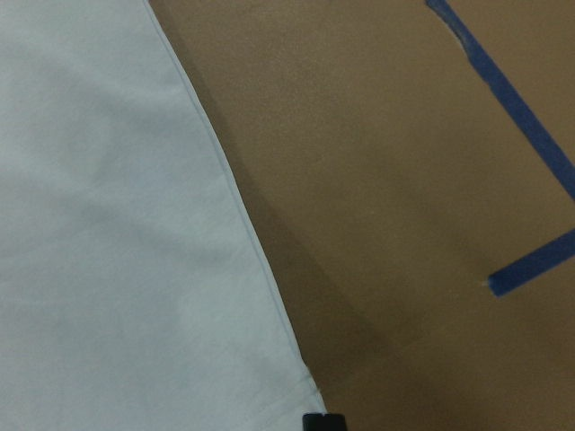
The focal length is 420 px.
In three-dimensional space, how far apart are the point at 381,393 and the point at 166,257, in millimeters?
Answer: 122 mm
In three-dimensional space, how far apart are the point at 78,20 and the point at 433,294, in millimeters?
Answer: 258 mm
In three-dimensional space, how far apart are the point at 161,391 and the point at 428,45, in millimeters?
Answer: 223 mm
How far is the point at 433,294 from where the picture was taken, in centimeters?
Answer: 19.3 cm
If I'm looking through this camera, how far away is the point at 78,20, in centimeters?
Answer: 25.4 cm
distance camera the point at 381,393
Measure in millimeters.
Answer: 187 mm
